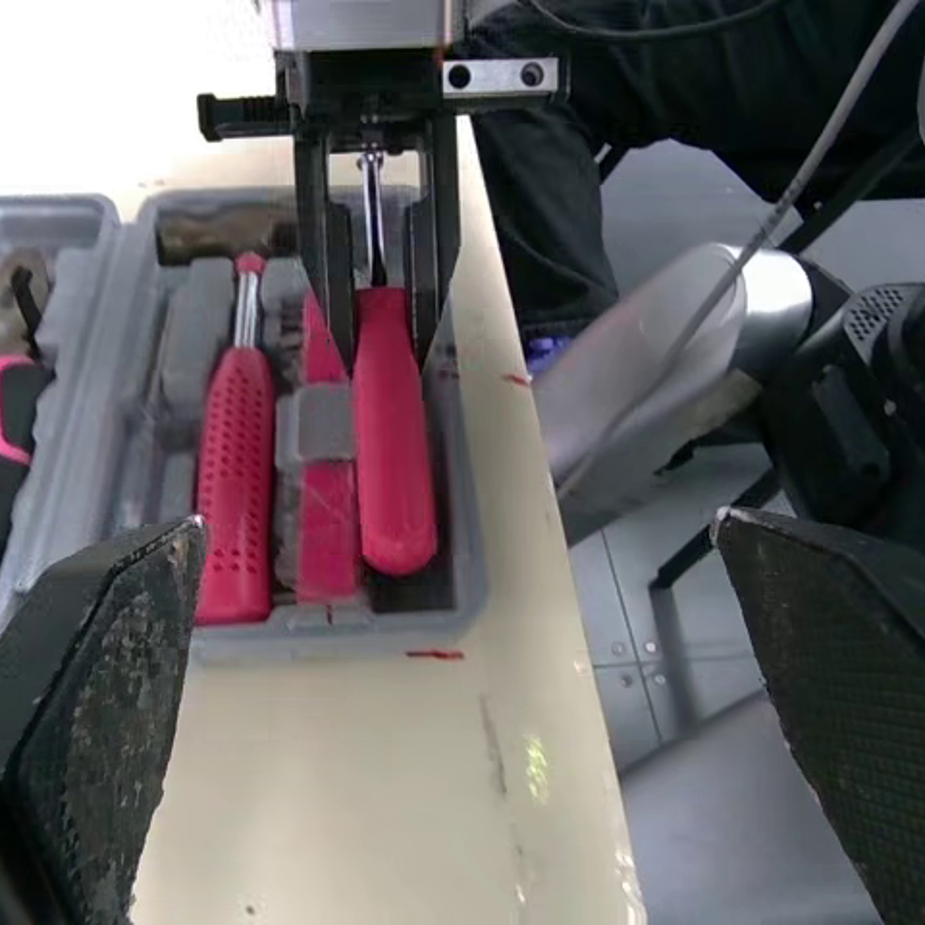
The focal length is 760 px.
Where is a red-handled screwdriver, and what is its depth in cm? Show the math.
Pixel: (239, 419)
Endpoints: (203, 439), (273, 441)
Span in the image = √((273 - 203)² + (441 - 439)²) = 70 px
Physical span ≈ 2.0 cm
Distance = focal length × physical span / span in the image = 760 × 2.0 / 70 = 21.7 cm
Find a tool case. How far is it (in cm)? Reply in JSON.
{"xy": [135, 328], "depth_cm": 25.2}
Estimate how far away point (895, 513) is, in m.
0.301
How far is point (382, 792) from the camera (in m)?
0.199
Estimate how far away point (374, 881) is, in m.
0.187
